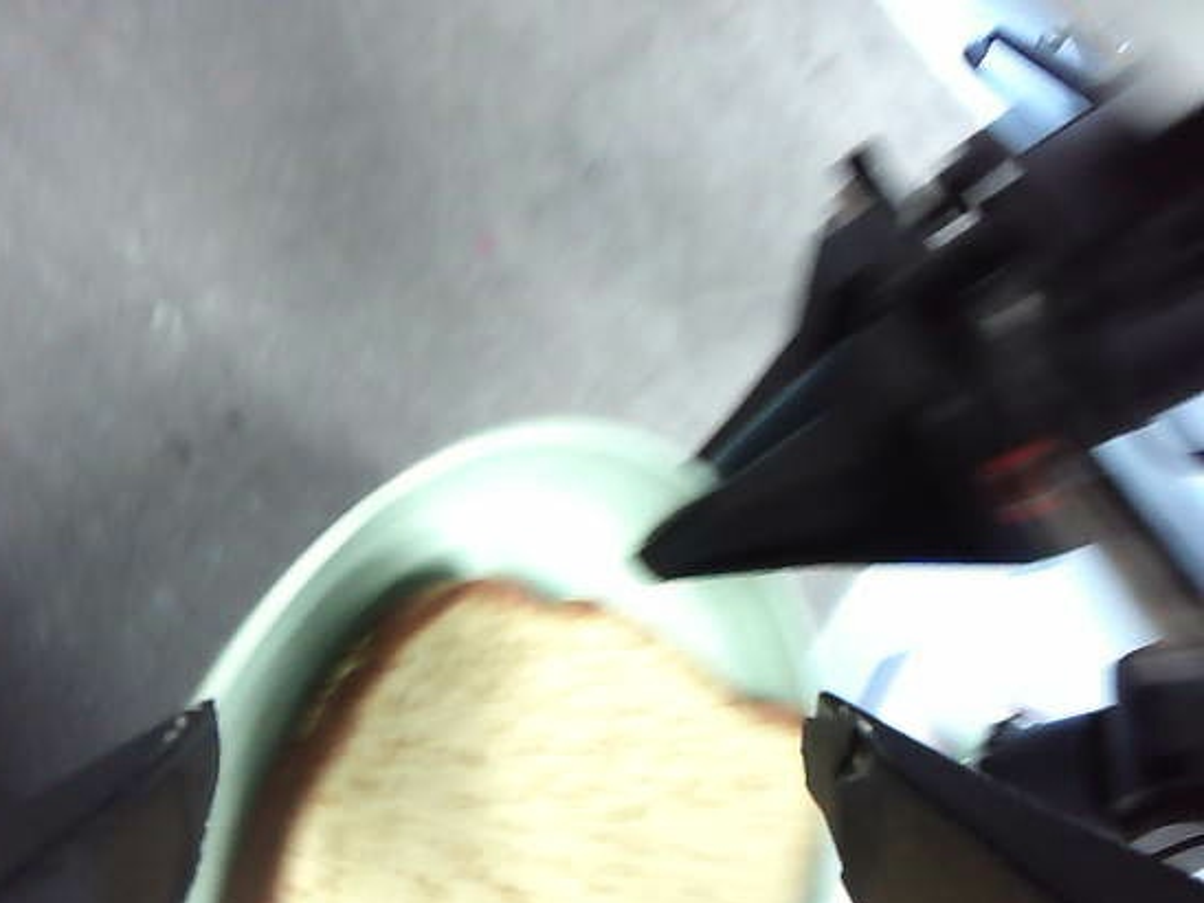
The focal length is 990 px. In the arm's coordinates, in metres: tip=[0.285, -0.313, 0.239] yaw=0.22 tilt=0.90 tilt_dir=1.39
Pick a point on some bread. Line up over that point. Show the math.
Bread: at (532, 840)
Going straight down, the gripper lands at: (400, 793)
Gap right in the image ~ 0.025 m
Gap up in the image ~ -0.007 m
Image right, in the arm's axes = (cos(yaw), sin(yaw)) = (cos(0.22), sin(0.22)) = (0.976, 0.218)
Image up, in the arm's axes = (-sin(yaw), cos(yaw)) = (-0.218, 0.976)
Move = gap right * image right + gap up * image up = 0.025 * (0.976, 0.218) + (-0.007) * (-0.218, 0.976) = (0.026, -0.001) m
New position = tip + move = (0.285, -0.313) + (0.026, -0.001) = (0.311, -0.314) m
Length of the move = sqrt(0.026**2 + (-0.001)**2) = 0.026 m
Lined up before moving (within 0.02 m)? 0.026 >= 0.02, so no
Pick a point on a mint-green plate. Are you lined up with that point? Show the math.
Mint-green plate: at (548, 504)
Going straight down, the gripper lands at: (400, 793)
Gap right in the image ~ 0.028 m
Gap up in the image ~ 0.060 m
Image right, in the arm's axes = (cos(yaw), sin(yaw)) = (cos(0.22), sin(0.22)) = (0.976, 0.218)
Image up, in the arm's axes = (-sin(yaw), cos(yaw)) = (-0.218, 0.976)
Move = gap right * image right + gap up * image up = 0.028 * (0.976, 0.218) + 0.060 * (-0.218, 0.976) = (0.014, 0.065) m
New position = tip + move = (0.285, -0.313) + (0.014, 0.065) = (0.299, -0.248) m
Length of the move = sqrt(0.014**2 + 0.065**2) = 0.066 m
Lined up (within 0.02 m)? 0.066 >= 0.02, so no
